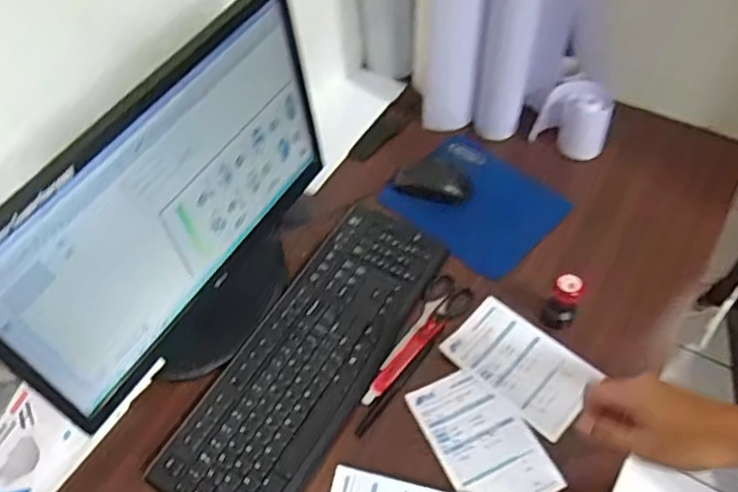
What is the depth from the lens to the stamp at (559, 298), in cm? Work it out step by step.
Edges: (575, 274), (552, 329)
Physical size across the view ≈ 6.9 cm
Apparent size = sqrt((575 - 552)^2 + (329 - 274)^2) = 60 px
Focal length ≈ 640 px
Depth = focal length * physical size / apparent size = 640 * 6.9 / 60 = 73.6 cm
